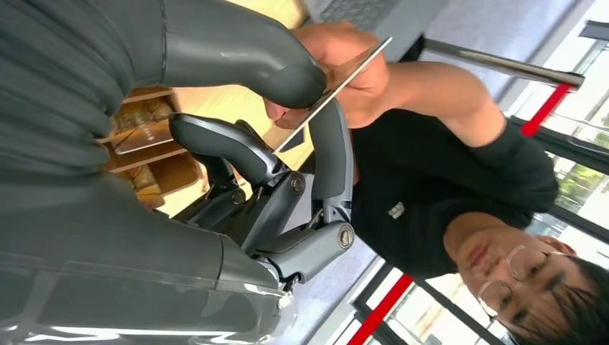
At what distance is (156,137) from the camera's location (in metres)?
0.224

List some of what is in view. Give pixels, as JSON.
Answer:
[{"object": "thin card", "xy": [344, 75]}]
